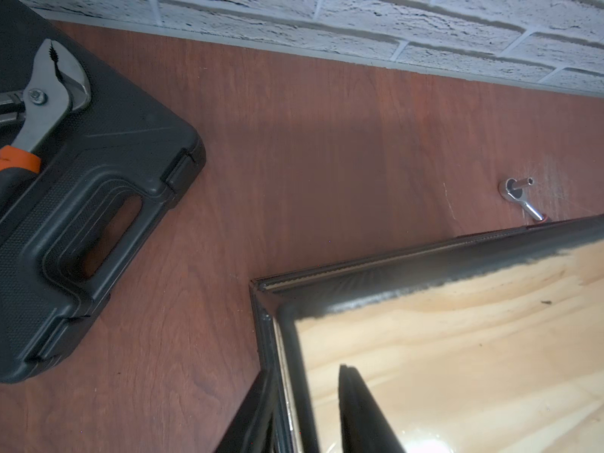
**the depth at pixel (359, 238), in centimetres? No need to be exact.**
33 centimetres

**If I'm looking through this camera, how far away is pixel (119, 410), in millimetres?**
254 millimetres

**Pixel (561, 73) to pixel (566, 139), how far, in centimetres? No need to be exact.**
11 centimetres

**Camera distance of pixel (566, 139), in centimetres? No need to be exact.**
45 centimetres

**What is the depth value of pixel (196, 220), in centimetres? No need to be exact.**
29 centimetres

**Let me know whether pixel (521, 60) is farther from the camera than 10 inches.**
Yes

